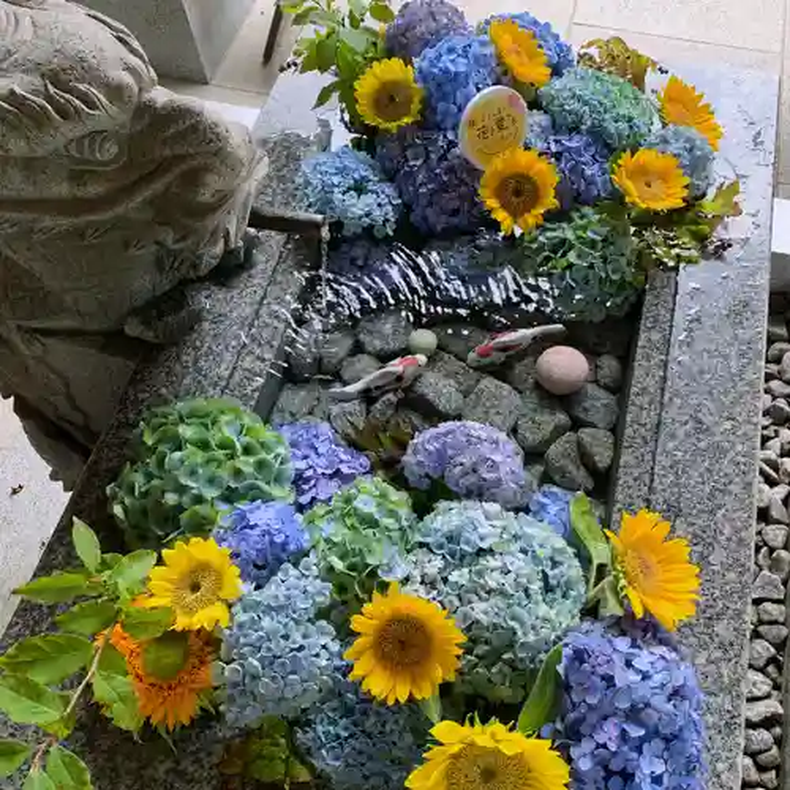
**Compute the depth of pixel (x=188, y=203) in camera coordinates.**
1.50 meters

**Checking: how far is the red and white fish figurine at (x=509, y=345) from my camera right now?**
1.68 meters

**Say how far pixel (x=188, y=203) is from the green hydrangea bloom at (x=196, y=470).**
0.27 meters

**Tell me: the gray pebble at (x=493, y=405) or the pale blue hydrangea at (x=496, y=590), which is nearer the camera?**
The pale blue hydrangea

**What is the depth value of the green hydrangea bloom at (x=196, y=470)?**
1.46 meters

**I need to know if the purple hydrangea bloom at (x=468, y=463) is closer than 1 meter to the camera.**
Nope

**depth from camera for pixel (x=278, y=210)**
1.74 meters

